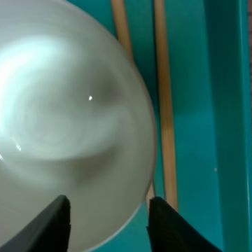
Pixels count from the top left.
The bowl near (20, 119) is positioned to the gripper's left.
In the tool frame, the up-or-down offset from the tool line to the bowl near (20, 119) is 18 mm up.
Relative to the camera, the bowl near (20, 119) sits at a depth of 135 mm.
